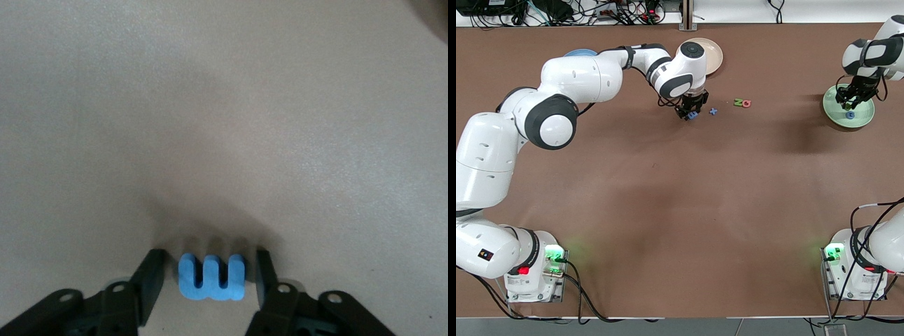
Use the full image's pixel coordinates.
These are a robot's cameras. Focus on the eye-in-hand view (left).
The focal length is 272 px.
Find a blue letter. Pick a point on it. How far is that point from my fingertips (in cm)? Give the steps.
Where the fingertips would meet: at (209, 273), depth ~ 16.4 cm
Blue letter: at (210, 278), depth ~ 14.6 cm
Ahead = object depth - fingertip depth = 14.6 - 16.4 = -1.8 cm
Right of the fingertips ~ 0.2 cm
Down from the fingertips ~ -0.4 cm
Straight-line distance = sqrt(ahead**2 + right**2 + down**2) = sqrt((-1.8)**2 + 0.2**2 + (-0.4)**2) = 1.9 cm
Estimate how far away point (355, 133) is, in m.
0.14
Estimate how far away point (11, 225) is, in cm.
14.9
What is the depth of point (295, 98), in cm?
13.8
